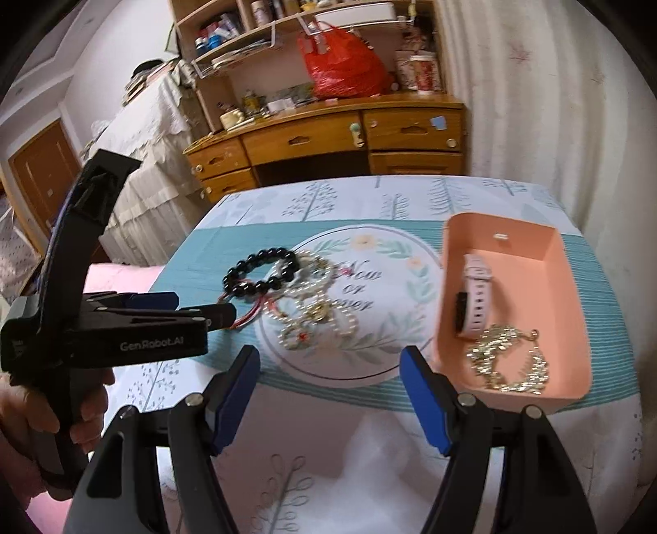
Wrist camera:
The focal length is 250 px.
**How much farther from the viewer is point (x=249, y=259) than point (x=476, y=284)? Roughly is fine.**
150 mm.

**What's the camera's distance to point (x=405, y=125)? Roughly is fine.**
685 mm.

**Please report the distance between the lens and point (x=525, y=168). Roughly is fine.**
378 mm.

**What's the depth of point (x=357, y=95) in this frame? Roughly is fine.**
789 mm.

